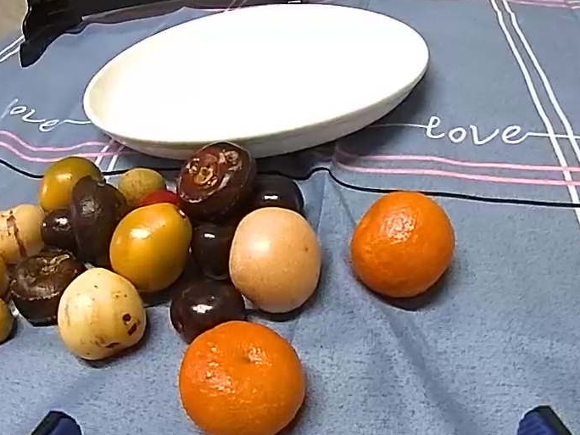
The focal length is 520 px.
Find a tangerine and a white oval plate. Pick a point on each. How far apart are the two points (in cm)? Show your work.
Tangerine: pixel (240, 378), depth: about 17.0 cm
White oval plate: pixel (273, 80), depth: about 39.2 cm
Difference across the image: about 18.3 cm
Depth difference = 39.2 - 17.0 = 22.2 cm
Straight-line distance = sqrt(difference across the image^2 + depth difference^2) = sqrt(18.3^2 + 22.2^2) = 28.8 cm
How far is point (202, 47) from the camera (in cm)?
44.3
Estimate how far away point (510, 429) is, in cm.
17.2
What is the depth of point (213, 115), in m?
0.357
